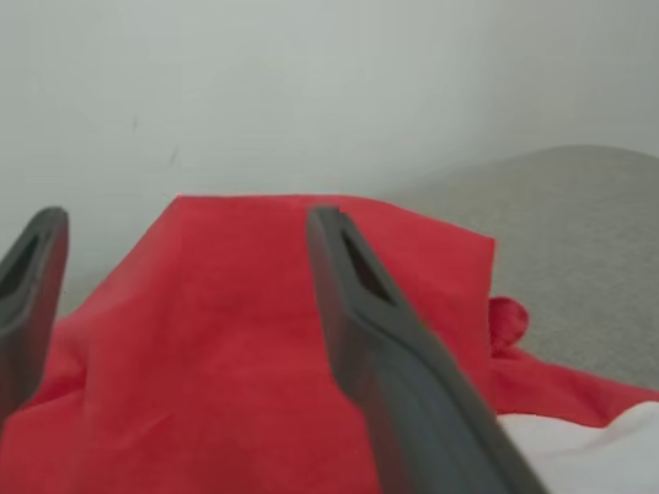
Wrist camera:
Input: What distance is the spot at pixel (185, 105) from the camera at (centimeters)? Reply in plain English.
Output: The spot at pixel (185, 105) has a depth from the camera of 49.6 centimeters.
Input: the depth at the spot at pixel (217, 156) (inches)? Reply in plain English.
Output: The estimated depth of the spot at pixel (217, 156) from the camera is 21.4 inches.
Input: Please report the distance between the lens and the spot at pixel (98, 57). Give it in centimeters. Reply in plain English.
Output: In camera coordinates, the spot at pixel (98, 57) has a depth of 42.6 centimeters.
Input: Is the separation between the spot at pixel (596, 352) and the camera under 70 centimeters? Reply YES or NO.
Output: YES
